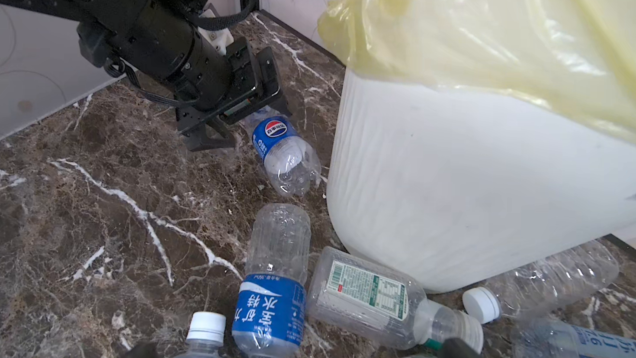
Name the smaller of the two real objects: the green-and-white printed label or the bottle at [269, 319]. the green-and-white printed label
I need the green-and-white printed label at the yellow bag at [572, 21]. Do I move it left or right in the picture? right
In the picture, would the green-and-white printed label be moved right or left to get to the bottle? left
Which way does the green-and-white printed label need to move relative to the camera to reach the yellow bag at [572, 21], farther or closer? closer
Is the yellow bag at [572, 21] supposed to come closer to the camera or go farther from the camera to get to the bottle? farther
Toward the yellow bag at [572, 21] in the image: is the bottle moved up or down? up
